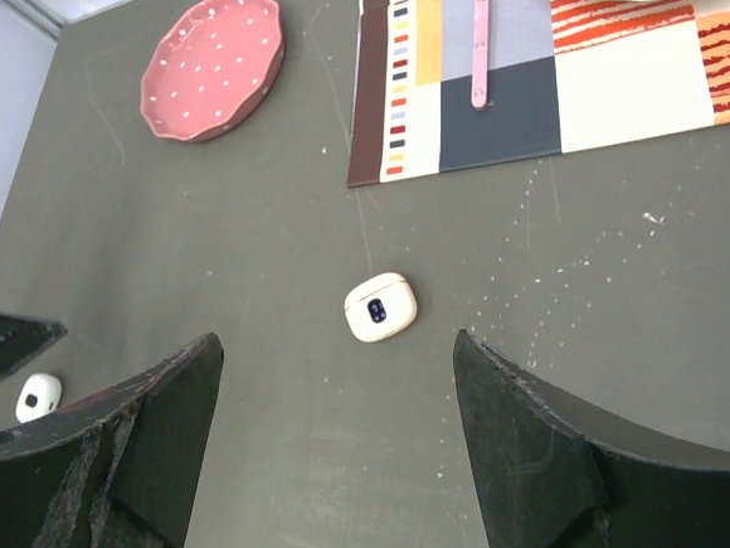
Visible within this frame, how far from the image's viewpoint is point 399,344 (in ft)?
1.222

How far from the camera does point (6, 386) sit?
552 millimetres

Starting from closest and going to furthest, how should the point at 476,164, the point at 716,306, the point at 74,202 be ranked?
the point at 716,306 → the point at 476,164 → the point at 74,202

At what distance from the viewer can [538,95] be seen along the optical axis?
385 mm

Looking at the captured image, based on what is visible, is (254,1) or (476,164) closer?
(476,164)

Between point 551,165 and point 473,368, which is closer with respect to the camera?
point 473,368

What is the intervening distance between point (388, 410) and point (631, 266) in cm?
19.1

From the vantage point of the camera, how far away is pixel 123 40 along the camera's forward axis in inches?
26.46

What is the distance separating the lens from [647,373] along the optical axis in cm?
30.2

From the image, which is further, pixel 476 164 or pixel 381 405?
pixel 476 164

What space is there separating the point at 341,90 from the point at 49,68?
55.5 cm

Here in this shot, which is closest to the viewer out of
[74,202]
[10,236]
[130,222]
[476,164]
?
[476,164]

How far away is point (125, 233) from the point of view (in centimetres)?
54.4

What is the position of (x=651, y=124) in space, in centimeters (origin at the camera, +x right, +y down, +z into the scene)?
(19.7, -10.3, 34.3)

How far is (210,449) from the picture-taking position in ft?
1.354

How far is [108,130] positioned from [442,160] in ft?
1.496

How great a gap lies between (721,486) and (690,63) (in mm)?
389

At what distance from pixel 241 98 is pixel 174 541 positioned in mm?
484

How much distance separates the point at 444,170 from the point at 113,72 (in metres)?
0.518

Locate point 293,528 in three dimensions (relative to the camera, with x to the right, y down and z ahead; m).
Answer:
(-0.053, 0.189, 0.362)

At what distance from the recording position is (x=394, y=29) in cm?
46.7

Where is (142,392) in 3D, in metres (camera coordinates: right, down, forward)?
(-0.043, 0.023, 0.095)

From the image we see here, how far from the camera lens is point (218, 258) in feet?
1.557
